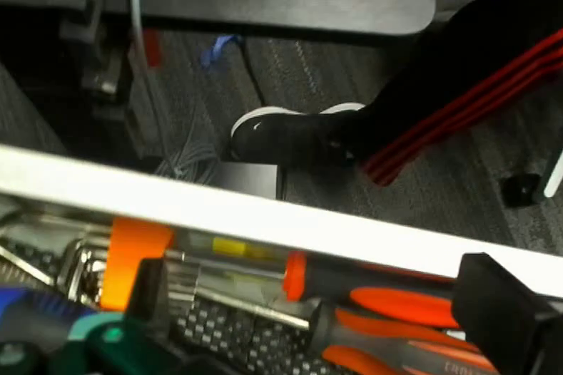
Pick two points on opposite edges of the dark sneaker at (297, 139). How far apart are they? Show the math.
True size ≈ 11.2 cm
Opposite edges: (297, 112), (297, 167)
Apparent size = 167 - 112 = 55 px
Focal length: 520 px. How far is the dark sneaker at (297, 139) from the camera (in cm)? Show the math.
Depth = focal length * true size / apparent size = 520 * 11.2 / 55 = 105.9 cm
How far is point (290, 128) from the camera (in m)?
1.08
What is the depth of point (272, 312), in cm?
29.5
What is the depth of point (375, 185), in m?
1.14
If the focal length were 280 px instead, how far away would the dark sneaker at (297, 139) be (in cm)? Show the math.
Depth = focal length * true size / apparent size = 280 * 11.2 / 55 = 57.0 cm
